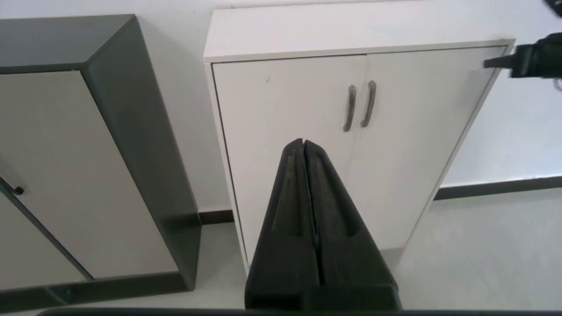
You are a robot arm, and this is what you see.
Roughly how much farther back than point (x=31, y=97) is point (x=212, y=165)?
a. 30.2 centimetres
b. 134.6 centimetres
c. 81.8 centimetres
d. 49.7 centimetres
d.
Which sits further from the lens, point (x=18, y=138) or point (x=444, y=128)?
a. point (x=18, y=138)
b. point (x=444, y=128)
b.
Find the distance between point (x=56, y=111) and the camera.
a. 25.9 centimetres
b. 47.0 centimetres
b.
quick check: point (x=174, y=143) or point (x=105, y=123) closer to cam?
a. point (x=174, y=143)
b. point (x=105, y=123)
b.
